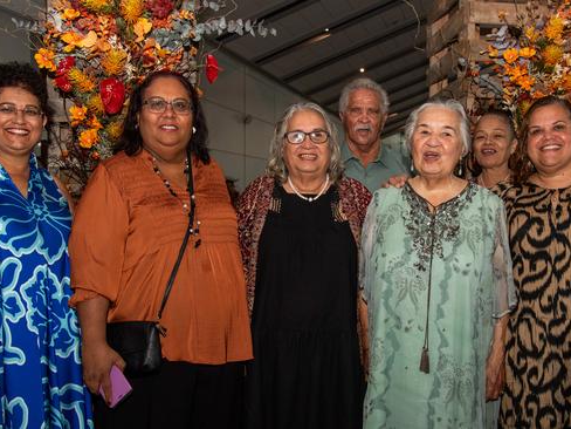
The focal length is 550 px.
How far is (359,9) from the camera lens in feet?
35.1

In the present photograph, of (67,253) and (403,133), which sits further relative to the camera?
(403,133)

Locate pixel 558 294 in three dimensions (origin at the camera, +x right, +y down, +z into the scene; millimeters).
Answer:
(1160, 340, 2327)

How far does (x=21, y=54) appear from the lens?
7878mm

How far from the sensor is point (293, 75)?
1313cm

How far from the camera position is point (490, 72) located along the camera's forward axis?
3682mm

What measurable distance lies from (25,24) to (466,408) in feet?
9.08

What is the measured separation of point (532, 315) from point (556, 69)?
58.6 inches

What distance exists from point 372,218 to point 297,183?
0.42 meters

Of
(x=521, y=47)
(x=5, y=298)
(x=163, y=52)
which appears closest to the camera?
(x=5, y=298)

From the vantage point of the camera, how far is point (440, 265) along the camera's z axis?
233 centimetres

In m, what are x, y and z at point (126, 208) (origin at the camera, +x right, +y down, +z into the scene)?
(-0.64, -0.03, 2.24)

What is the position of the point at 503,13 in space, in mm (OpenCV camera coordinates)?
(1332, -1225, 3355)

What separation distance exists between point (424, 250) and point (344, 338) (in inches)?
21.8

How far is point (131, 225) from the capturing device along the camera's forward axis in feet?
7.38

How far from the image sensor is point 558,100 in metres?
2.52

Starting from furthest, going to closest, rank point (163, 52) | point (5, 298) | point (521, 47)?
point (521, 47) → point (163, 52) → point (5, 298)

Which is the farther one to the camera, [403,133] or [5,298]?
[403,133]

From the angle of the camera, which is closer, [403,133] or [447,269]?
[447,269]

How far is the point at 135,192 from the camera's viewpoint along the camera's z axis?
2.28 m

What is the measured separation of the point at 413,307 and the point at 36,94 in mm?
1838

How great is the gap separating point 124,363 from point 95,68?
1388 millimetres

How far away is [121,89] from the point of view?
98.8 inches
